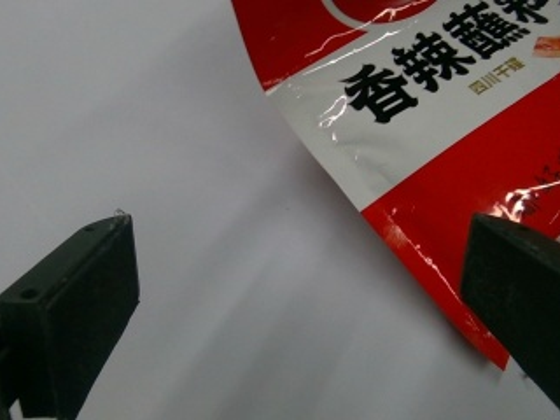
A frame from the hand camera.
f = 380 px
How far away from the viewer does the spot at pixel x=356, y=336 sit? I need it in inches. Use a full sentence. The camera is separated from the spot at pixel x=356, y=336 by 5.4 inches.
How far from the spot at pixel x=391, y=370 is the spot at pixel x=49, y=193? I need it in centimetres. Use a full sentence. The straight-line distance between the spot at pixel x=49, y=193 and the spot at pixel x=391, y=370 is 17.2 centimetres.
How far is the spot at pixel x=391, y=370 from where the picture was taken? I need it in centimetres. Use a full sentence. In this image, the depth of the spot at pixel x=391, y=370 is roughly 13.1 centimetres.
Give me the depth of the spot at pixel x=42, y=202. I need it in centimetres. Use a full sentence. The camera sees the spot at pixel x=42, y=202 at a depth of 17.9 centimetres.
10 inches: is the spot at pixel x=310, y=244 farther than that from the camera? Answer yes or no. no
